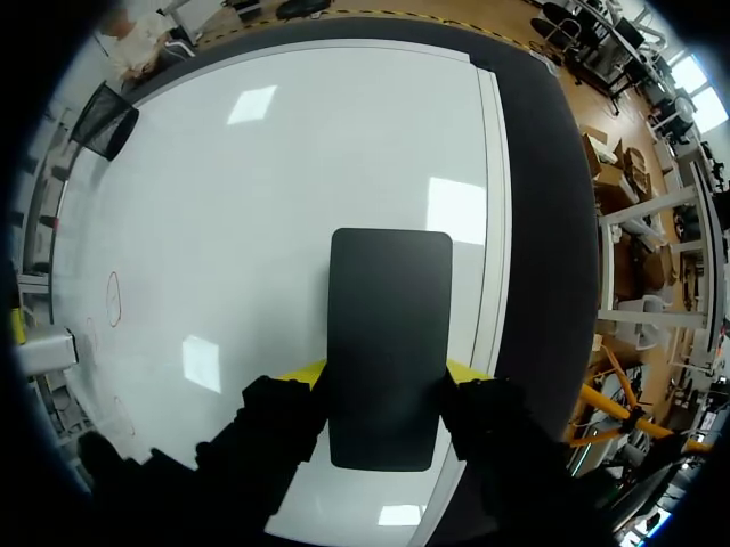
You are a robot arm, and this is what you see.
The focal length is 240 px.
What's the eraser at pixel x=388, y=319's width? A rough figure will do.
about 5 centimetres
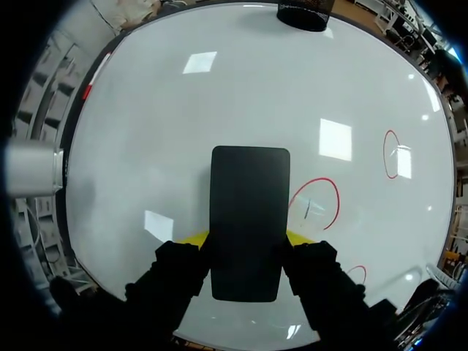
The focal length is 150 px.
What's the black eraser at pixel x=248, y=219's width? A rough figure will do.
about 5 centimetres
